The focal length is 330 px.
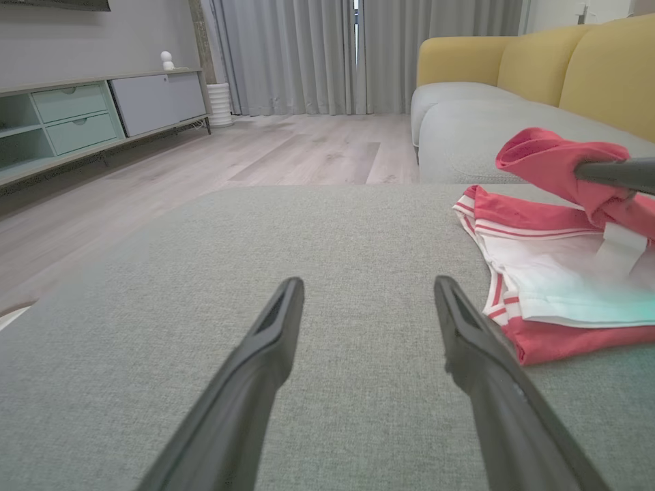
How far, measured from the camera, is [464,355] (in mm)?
78

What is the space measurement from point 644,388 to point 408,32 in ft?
12.268

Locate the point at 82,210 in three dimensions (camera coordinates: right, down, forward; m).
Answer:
(-1.081, -0.155, 1.587)

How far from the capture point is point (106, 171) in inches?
82.99

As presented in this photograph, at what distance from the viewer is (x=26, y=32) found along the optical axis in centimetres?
184.1

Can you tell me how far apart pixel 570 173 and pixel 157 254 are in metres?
0.369

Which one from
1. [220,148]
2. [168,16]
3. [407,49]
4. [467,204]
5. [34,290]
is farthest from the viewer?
[407,49]

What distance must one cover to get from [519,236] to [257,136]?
2787mm

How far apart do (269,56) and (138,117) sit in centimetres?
189.7

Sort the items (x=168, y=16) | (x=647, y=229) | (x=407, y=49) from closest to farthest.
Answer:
(x=647, y=229)
(x=168, y=16)
(x=407, y=49)

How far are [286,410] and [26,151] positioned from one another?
2.140 meters

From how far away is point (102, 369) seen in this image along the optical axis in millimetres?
227

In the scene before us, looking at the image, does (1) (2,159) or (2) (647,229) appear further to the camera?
(1) (2,159)

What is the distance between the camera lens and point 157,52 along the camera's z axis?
2.756m

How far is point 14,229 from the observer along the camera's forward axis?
4.766ft

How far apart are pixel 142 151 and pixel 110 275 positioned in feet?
8.350

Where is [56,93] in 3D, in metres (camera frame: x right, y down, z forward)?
(-1.283, -0.724, 1.702)

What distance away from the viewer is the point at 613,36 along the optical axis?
1.020 m

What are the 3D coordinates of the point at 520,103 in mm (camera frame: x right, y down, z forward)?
(732, -543, 1202)

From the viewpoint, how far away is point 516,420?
2.26 inches

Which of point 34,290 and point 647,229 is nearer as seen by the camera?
point 647,229

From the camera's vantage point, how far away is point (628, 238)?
0.677 ft

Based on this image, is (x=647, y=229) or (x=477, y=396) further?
(x=647, y=229)
